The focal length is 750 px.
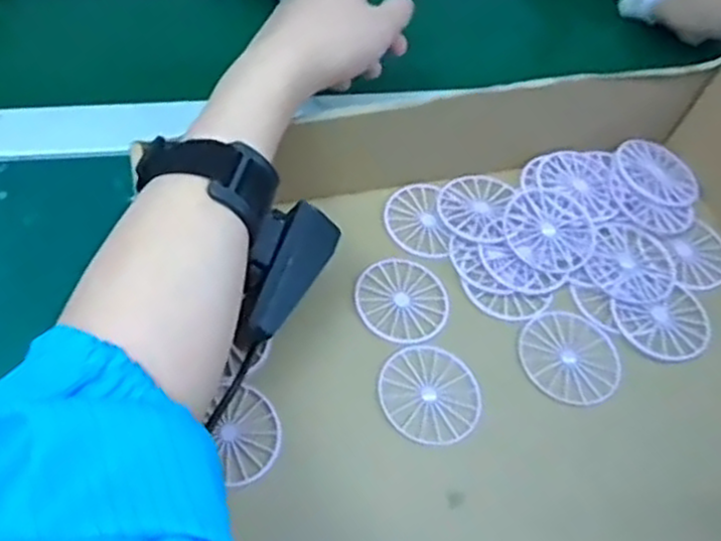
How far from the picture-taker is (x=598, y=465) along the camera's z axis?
405 mm

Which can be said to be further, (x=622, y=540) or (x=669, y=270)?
(x=669, y=270)

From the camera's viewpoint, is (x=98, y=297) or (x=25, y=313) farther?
(x=25, y=313)

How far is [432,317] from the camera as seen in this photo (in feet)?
1.407

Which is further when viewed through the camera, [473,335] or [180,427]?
[473,335]

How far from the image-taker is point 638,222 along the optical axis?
47.4cm

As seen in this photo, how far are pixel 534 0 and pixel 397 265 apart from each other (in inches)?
11.87

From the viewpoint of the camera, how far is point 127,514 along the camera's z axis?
21.7cm

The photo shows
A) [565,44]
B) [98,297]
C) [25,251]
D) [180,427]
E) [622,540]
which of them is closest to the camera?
[180,427]

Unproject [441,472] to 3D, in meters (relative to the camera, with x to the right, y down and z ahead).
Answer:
(0.036, 0.095, 0.390)

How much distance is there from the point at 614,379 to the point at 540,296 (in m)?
0.054

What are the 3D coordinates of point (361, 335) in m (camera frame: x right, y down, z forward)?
(-0.002, 0.034, 0.417)

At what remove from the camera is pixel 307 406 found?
1.293ft

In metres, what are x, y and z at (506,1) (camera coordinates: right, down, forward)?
(0.116, -0.219, 0.608)

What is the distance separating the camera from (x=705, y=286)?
464mm

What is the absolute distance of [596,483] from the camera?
40.2cm

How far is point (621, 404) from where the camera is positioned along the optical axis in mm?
423

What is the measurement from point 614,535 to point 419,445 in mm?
94

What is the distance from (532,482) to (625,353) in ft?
0.300

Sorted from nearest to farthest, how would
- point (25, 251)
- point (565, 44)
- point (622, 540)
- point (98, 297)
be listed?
point (98, 297) < point (622, 540) < point (25, 251) < point (565, 44)

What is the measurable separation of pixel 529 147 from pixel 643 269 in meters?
0.172

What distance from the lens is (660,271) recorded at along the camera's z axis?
46.3cm

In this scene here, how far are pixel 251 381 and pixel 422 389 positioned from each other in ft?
0.290
